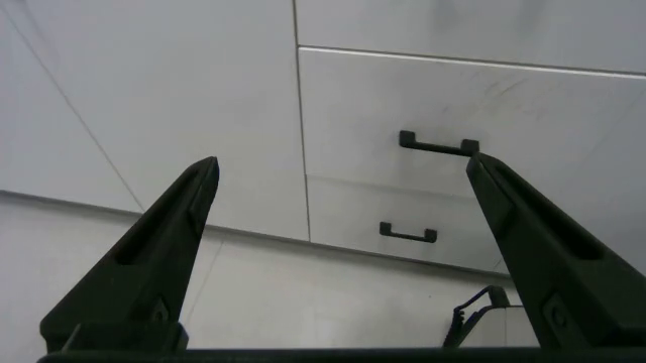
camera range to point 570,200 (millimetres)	476
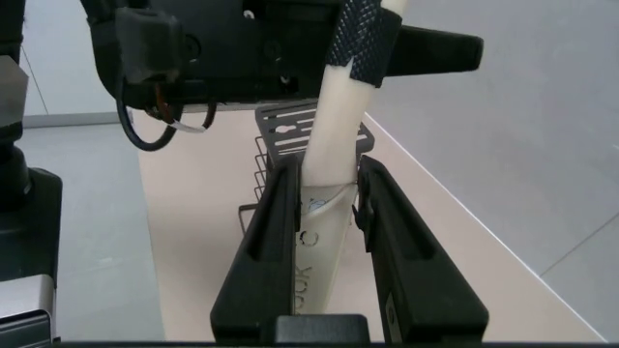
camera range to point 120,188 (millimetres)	1493
